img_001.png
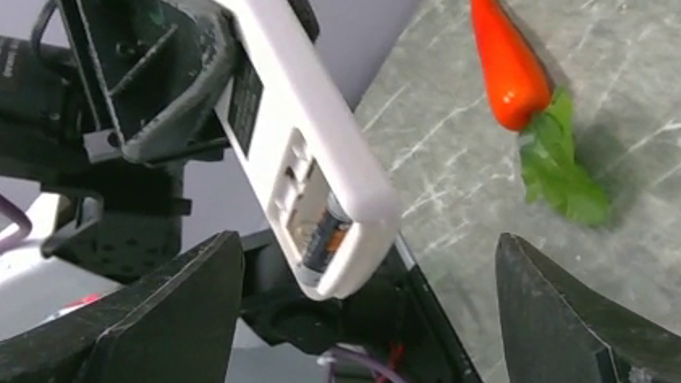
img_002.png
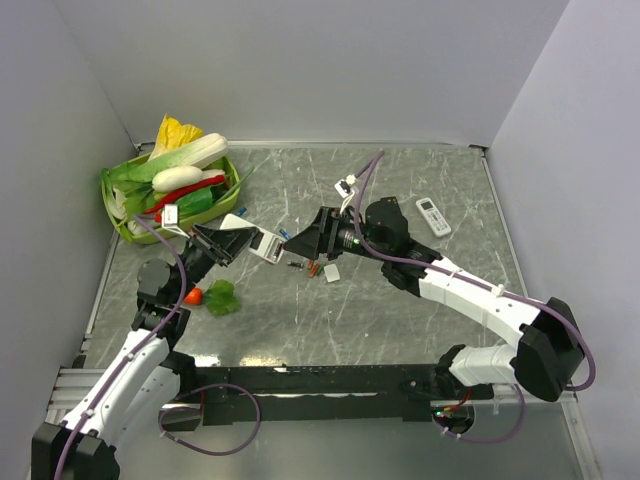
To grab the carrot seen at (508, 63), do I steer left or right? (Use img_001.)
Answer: To line up with the carrot seen at (508, 63), the gripper must shift right.
